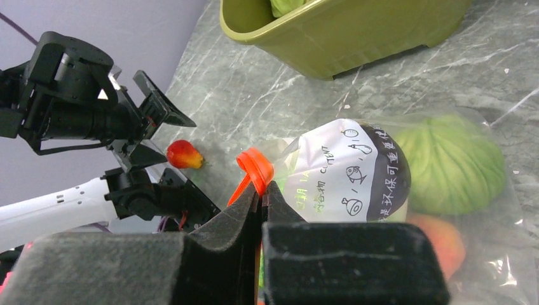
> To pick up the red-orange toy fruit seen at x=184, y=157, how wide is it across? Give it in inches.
2.7 inches wide.
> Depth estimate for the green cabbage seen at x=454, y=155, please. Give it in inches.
Estimated at 9.4 inches.
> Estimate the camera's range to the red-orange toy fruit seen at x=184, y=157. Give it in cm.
I'd estimate 55.0 centimetres.
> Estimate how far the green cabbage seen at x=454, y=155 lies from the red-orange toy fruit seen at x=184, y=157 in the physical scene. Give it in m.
Around 0.458 metres.
